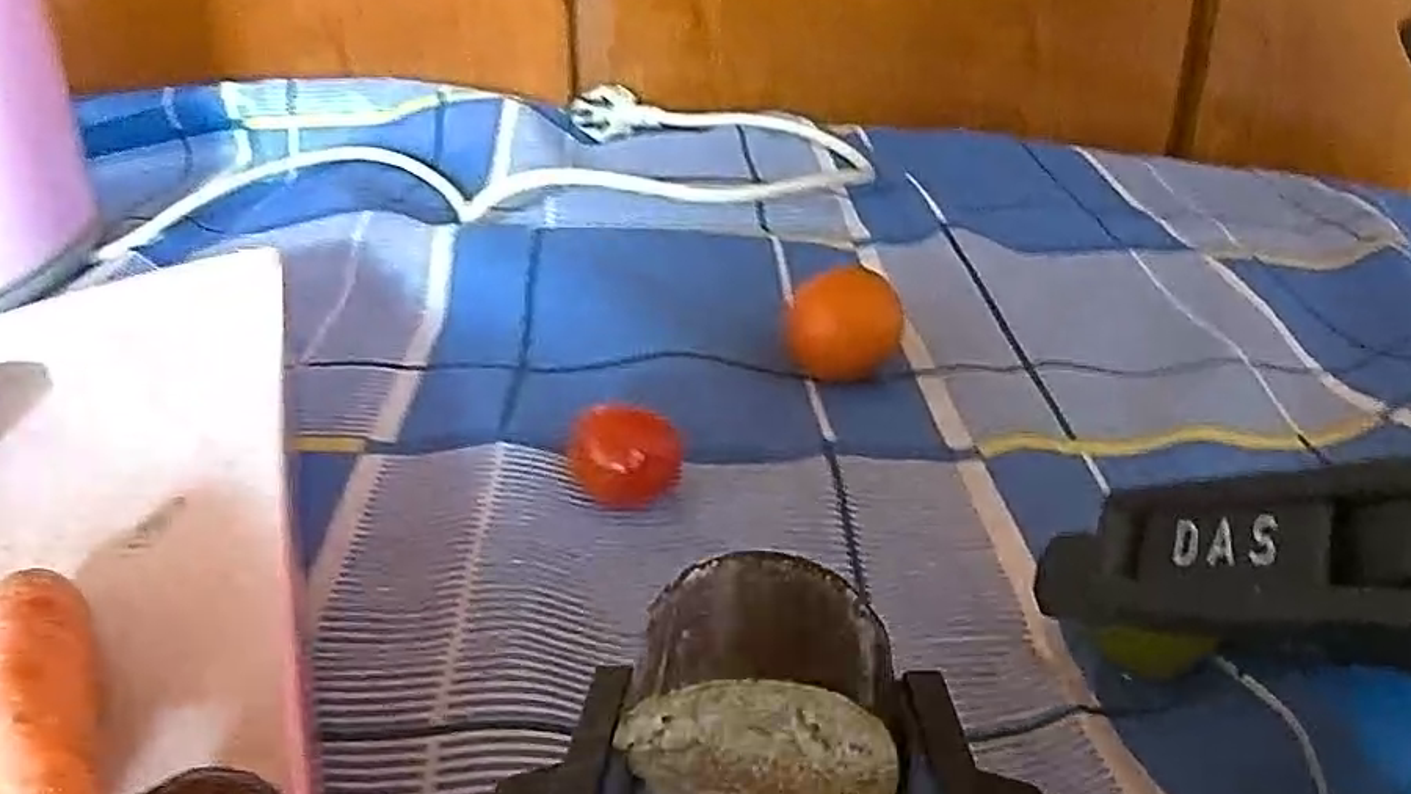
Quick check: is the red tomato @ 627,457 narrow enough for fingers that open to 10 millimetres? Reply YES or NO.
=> NO
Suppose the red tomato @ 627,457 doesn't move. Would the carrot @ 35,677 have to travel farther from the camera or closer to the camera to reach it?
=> farther
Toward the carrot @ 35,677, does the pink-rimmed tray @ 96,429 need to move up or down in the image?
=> down
